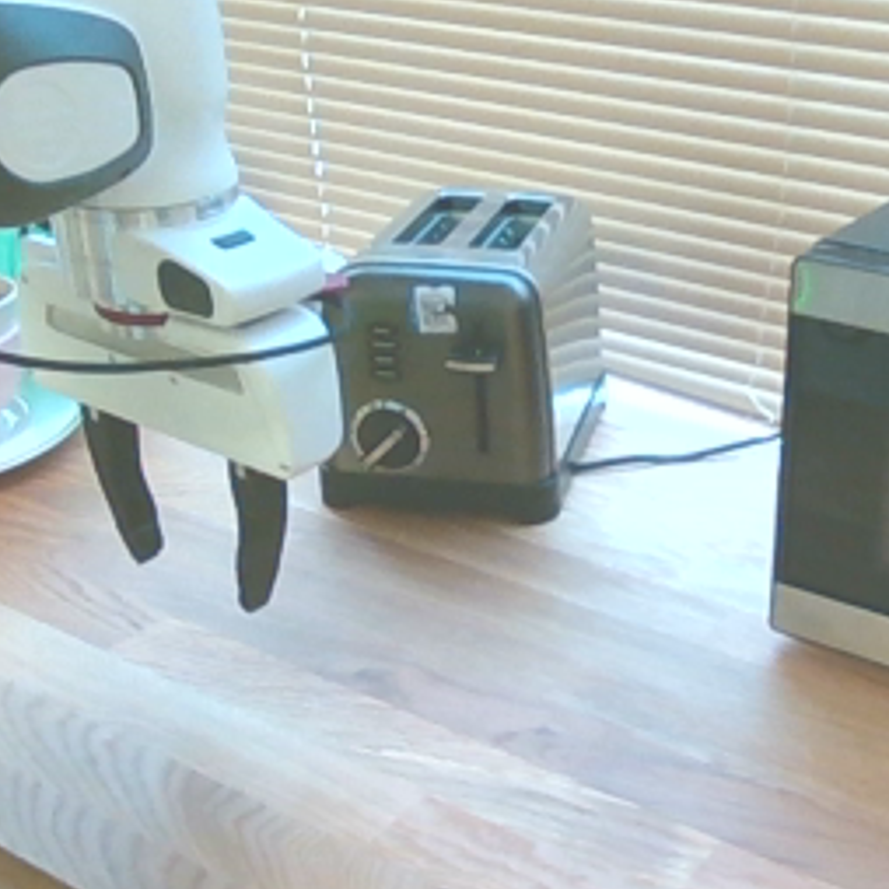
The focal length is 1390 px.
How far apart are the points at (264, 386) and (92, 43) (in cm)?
15.8
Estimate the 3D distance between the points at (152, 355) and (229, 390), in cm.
5.5
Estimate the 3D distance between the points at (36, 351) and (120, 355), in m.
0.070
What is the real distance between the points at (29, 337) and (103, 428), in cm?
5.9
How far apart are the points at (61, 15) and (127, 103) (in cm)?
4.0
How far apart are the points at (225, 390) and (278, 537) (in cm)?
9.6
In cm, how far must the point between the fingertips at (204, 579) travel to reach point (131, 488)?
6.2
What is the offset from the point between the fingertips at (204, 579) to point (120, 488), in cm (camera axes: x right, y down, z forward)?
-4.1, -4.9, -1.3
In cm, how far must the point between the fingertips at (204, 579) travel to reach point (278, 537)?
6.9
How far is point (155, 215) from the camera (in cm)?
62.0
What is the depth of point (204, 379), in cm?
66.3
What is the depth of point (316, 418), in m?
0.655
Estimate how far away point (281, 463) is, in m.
0.657
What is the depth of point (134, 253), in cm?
62.0
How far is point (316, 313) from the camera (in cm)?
65.5
